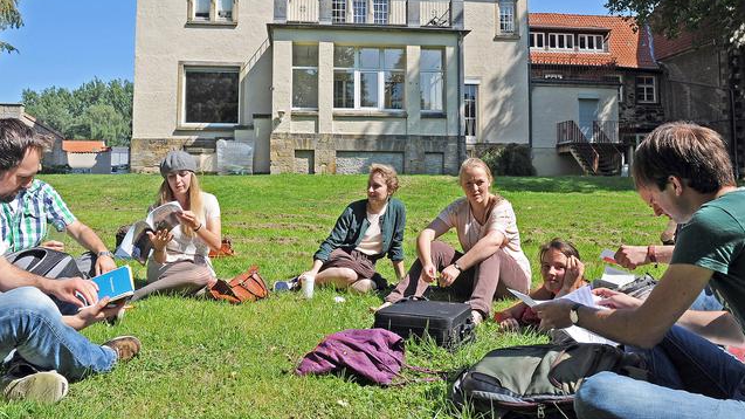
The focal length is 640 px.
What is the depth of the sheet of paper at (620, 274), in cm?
417.0
